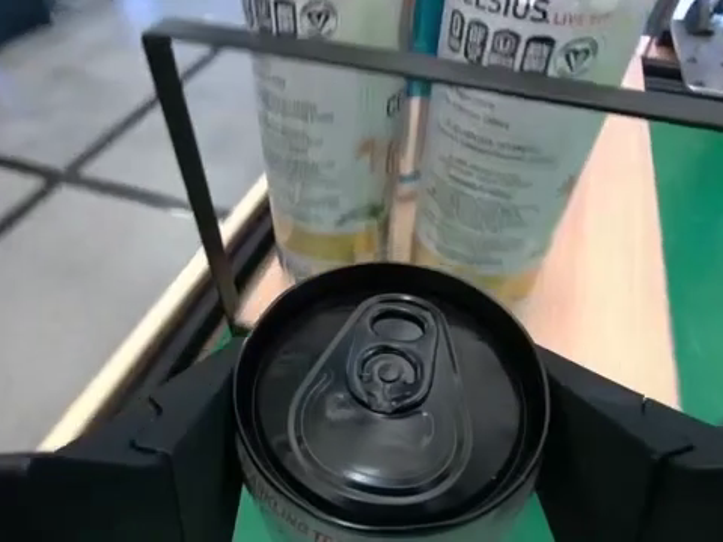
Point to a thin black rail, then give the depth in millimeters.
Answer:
(189,166), 174 millimeters

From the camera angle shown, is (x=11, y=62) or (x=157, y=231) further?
(x=11, y=62)

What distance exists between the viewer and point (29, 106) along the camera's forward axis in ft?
6.236

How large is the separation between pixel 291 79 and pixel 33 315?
136.6 cm

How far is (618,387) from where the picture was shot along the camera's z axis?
82 mm

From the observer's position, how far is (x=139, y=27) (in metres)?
2.434

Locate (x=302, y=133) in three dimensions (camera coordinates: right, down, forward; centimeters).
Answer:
(-2.1, -4.8, 17.0)

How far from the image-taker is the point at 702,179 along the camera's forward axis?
0.409 meters

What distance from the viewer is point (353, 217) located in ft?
0.650

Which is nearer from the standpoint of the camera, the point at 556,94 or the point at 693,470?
the point at 693,470

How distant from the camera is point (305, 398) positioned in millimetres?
85

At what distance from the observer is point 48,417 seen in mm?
1048

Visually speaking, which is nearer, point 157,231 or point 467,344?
point 467,344

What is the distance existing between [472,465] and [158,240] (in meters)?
1.481

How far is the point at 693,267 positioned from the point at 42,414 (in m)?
1.229

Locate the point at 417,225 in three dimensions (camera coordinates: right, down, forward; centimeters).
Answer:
(2.3, -1.9, 20.7)

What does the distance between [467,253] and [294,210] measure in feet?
0.233

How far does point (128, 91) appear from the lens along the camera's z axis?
6.563 feet
